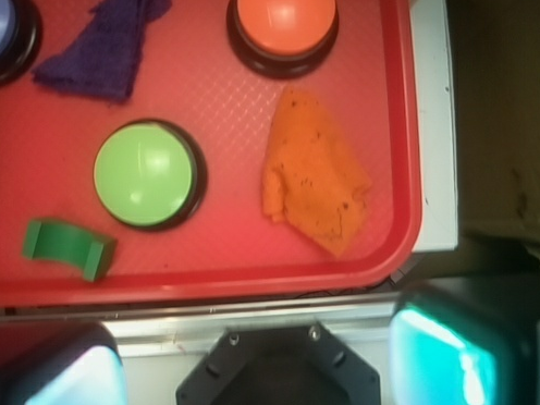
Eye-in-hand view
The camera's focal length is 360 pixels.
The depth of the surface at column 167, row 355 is 277 mm.
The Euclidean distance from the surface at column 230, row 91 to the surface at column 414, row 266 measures 206 mm.
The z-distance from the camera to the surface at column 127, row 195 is 248 mm.
